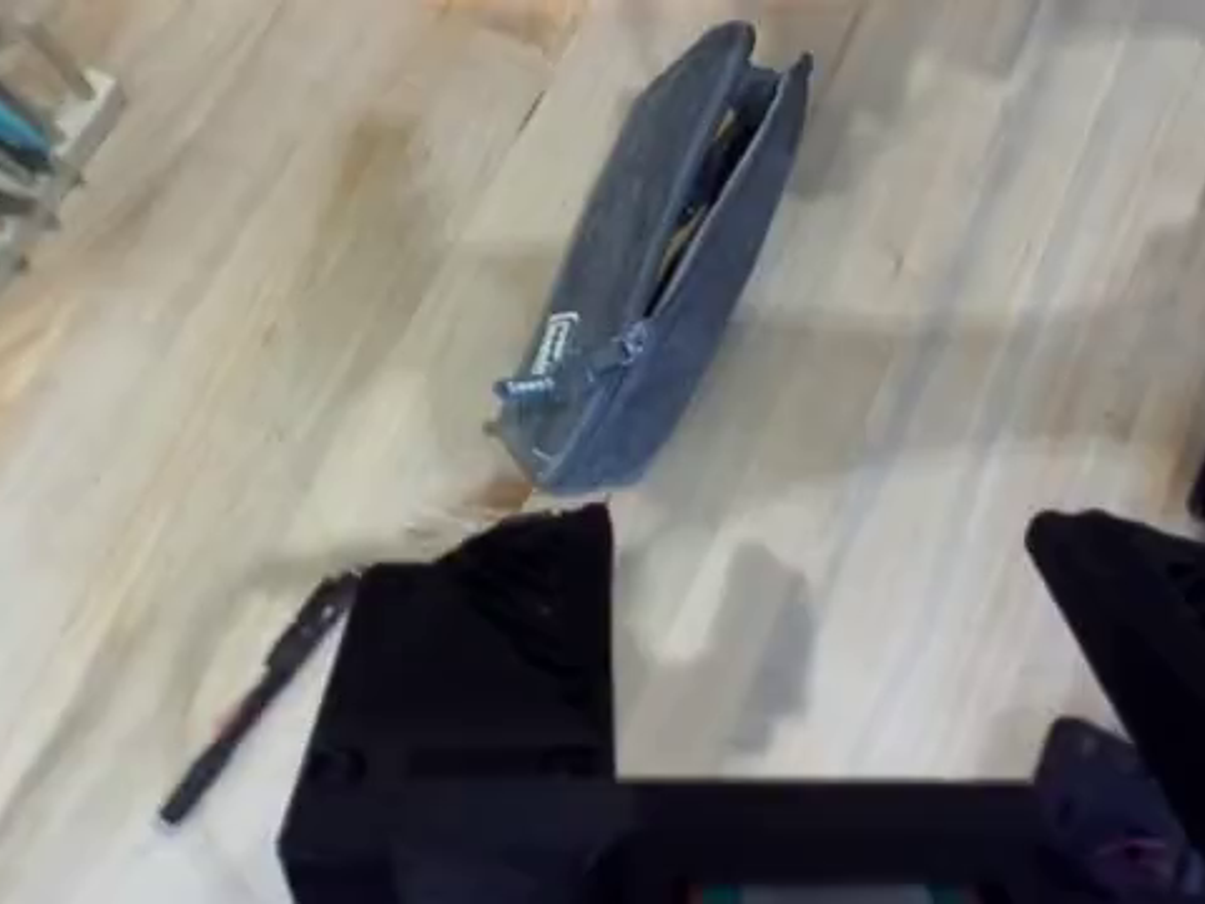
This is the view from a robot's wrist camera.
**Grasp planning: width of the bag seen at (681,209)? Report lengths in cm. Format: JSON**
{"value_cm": 8.4}

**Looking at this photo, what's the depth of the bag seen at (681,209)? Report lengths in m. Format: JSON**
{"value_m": 0.381}

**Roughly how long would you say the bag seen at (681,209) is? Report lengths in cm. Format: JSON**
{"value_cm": 21.7}

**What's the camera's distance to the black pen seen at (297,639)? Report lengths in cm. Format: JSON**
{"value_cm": 40.8}

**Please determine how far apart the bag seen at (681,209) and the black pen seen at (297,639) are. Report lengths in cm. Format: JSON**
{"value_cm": 25.1}

